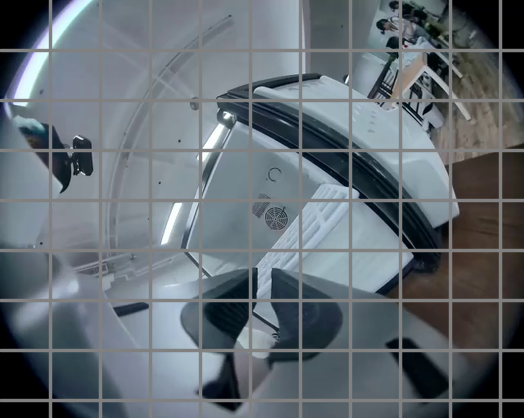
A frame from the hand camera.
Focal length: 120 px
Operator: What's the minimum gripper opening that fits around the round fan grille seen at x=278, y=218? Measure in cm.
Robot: 8.3
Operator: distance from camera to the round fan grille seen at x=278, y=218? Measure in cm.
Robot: 43.2
